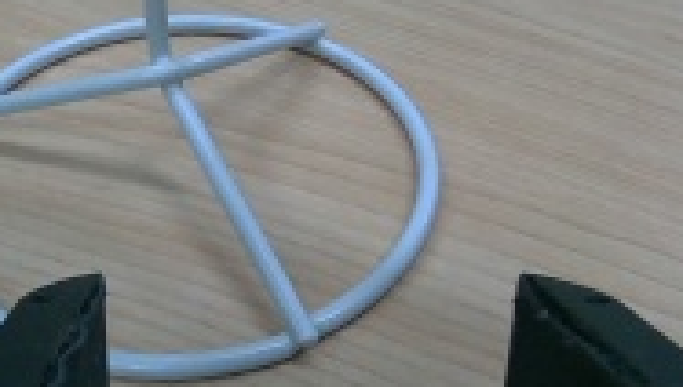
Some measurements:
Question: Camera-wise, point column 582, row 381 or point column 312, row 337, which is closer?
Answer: point column 582, row 381

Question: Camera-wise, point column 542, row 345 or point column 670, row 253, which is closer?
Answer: point column 542, row 345

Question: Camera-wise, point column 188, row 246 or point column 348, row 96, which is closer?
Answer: point column 188, row 246

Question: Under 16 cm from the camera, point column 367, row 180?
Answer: no

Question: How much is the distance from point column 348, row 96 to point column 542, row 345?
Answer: around 14.8 cm

